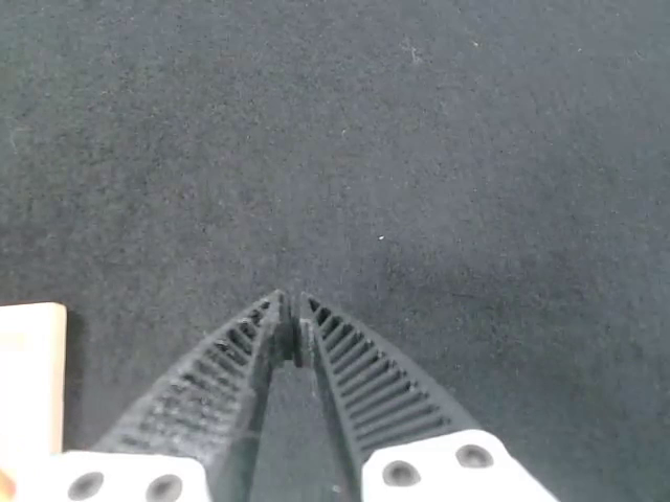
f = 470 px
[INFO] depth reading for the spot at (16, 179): 0.182 meters
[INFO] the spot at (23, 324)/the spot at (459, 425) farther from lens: the spot at (23, 324)
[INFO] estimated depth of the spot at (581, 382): 0.168 meters
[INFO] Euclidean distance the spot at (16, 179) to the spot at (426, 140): 0.160 meters
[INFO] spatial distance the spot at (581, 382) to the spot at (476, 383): 0.037 meters
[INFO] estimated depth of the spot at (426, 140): 0.193 meters
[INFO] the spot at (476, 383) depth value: 0.167 meters
